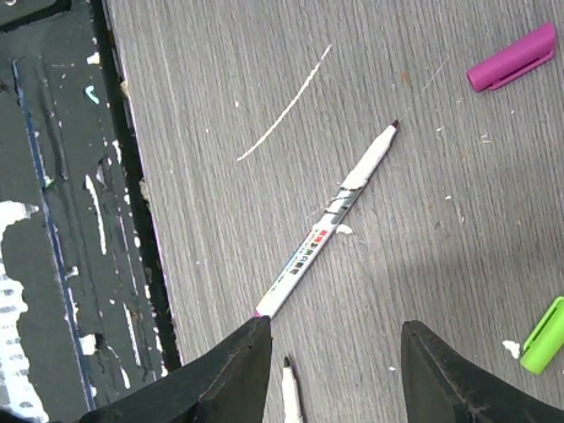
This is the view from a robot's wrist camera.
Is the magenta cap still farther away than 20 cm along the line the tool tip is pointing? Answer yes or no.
No.
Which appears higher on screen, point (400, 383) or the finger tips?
In the photo, the finger tips appear higher than point (400, 383).
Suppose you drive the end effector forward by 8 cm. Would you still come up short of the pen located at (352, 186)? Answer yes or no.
Yes.
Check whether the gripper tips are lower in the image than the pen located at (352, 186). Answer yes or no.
Yes.
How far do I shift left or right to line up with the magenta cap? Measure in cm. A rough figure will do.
9 cm right, approximately.
